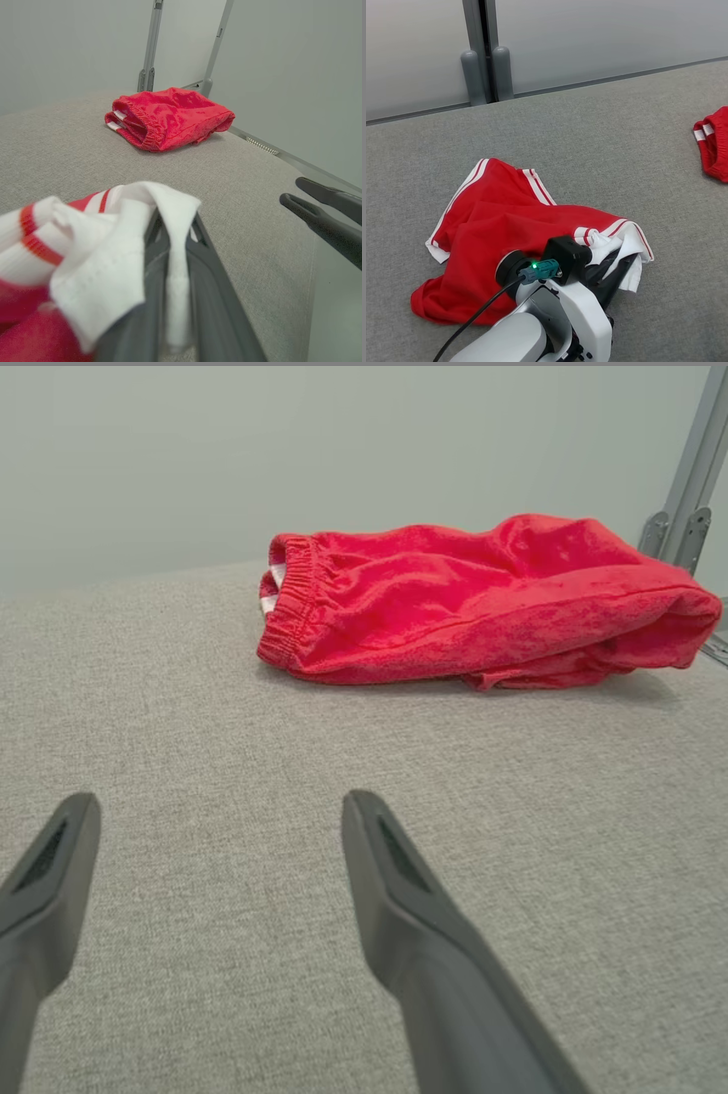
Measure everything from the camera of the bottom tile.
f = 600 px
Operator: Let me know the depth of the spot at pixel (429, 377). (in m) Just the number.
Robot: 0.718
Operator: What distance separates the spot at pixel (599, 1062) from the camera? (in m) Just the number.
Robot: 0.173
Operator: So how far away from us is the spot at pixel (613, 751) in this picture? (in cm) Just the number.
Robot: 28.1
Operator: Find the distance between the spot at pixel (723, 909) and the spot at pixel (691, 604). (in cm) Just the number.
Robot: 13.0
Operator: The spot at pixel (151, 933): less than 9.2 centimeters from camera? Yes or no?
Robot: no
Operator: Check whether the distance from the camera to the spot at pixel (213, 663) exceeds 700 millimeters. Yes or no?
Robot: no
